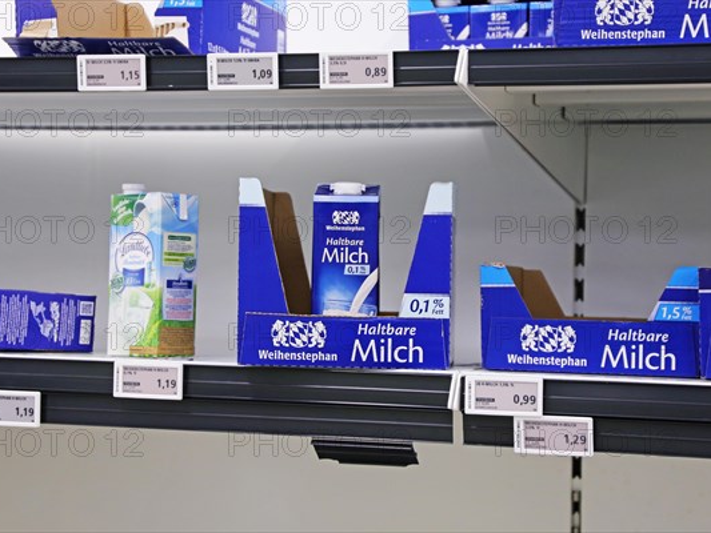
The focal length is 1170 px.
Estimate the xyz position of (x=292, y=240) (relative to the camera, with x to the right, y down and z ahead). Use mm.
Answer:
(-98, -41, 1821)

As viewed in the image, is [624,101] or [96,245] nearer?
[624,101]

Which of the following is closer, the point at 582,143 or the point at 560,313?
the point at 560,313

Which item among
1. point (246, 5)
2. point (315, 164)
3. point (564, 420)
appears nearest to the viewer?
point (564, 420)

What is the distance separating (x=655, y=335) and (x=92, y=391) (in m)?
0.81

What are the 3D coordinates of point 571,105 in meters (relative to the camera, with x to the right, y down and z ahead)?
(0.41, -0.30, 2.20)

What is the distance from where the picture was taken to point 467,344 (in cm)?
235

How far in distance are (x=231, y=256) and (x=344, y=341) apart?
89cm

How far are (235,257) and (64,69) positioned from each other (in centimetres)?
80

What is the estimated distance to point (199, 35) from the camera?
6.35 feet

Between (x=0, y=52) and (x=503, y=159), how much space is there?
1171 millimetres

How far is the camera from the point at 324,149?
2440mm

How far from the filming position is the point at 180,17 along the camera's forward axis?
195 centimetres

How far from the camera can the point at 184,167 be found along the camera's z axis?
253cm

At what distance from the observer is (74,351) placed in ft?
6.20

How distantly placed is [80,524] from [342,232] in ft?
4.00

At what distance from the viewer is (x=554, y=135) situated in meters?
2.11

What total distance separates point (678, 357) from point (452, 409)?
32cm

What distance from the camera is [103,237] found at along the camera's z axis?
2566mm

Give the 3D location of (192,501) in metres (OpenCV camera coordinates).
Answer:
(-0.35, 0.51, 2.53)

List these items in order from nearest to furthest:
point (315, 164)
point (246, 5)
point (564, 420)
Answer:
point (564, 420)
point (246, 5)
point (315, 164)

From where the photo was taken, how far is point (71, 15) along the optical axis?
6.08 ft

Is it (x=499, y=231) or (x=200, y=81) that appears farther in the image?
(x=499, y=231)
